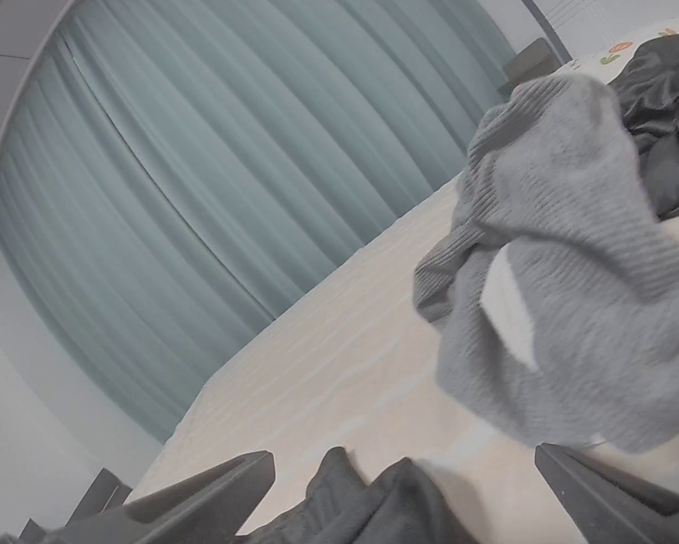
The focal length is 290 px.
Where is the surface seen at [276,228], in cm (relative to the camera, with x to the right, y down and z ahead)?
(-30.8, -21.1, 141.7)

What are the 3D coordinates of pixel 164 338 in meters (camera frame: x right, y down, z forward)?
(-1.136, 0.392, 1.723)

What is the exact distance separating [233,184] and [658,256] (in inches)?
60.99

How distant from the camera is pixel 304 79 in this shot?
4.087 feet

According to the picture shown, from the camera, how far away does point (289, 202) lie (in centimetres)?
138.0

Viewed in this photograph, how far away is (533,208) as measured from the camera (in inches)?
3.94

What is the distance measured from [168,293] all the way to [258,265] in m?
0.642

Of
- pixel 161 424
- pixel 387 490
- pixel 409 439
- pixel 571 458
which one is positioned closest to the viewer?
pixel 571 458

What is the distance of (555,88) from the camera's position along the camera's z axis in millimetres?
114

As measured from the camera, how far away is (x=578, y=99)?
0.105 metres

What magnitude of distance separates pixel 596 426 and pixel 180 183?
1749 mm

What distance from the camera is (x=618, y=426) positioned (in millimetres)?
56

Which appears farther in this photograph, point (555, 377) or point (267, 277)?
point (267, 277)

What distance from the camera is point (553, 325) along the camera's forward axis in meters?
0.080

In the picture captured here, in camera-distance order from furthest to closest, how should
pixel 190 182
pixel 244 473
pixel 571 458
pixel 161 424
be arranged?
pixel 161 424
pixel 190 182
pixel 244 473
pixel 571 458

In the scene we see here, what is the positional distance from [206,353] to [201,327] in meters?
0.175

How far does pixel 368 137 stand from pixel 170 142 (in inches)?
40.55

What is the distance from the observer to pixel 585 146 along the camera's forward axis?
8.9cm

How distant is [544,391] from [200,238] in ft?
5.414

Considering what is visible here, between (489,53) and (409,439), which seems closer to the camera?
(409,439)

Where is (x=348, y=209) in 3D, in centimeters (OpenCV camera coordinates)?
(3.9, -28.8, 133.8)

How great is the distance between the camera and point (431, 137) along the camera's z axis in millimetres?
1219
